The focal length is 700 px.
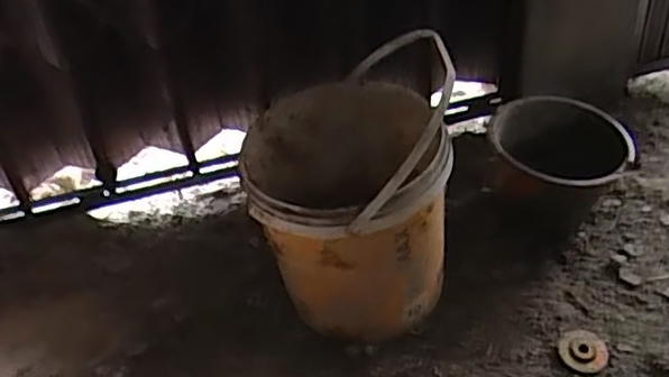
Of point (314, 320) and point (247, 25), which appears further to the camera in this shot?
point (247, 25)

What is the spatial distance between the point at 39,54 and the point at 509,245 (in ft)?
2.84

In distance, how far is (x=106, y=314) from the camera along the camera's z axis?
117.6 cm

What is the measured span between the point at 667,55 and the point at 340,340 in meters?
1.13

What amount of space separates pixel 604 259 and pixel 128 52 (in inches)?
35.50

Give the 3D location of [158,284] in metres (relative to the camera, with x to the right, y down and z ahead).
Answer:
(-0.308, 0.169, 1.226)

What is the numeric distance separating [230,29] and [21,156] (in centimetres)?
45.4

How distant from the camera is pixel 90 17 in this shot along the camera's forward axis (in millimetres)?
1125

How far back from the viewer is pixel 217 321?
1133 millimetres

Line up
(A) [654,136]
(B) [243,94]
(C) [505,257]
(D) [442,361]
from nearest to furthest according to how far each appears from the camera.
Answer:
(D) [442,361] → (C) [505,257] → (B) [243,94] → (A) [654,136]

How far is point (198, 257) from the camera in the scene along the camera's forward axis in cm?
128.4

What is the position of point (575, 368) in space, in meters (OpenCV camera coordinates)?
(0.363, 0.272, 1.053)

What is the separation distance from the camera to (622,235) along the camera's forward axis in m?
1.27

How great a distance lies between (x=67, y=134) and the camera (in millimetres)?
1295

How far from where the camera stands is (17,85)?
1183 mm

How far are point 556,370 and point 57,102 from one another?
0.95 metres

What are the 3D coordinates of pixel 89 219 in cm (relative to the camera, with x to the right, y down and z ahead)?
(-48.4, 6.1, 137.6)

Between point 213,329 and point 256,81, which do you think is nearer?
point 213,329

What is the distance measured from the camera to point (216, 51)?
4.242 feet

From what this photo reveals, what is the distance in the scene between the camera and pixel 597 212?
51.82 inches

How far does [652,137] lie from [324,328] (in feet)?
2.89

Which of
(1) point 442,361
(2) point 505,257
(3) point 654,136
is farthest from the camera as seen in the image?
(3) point 654,136
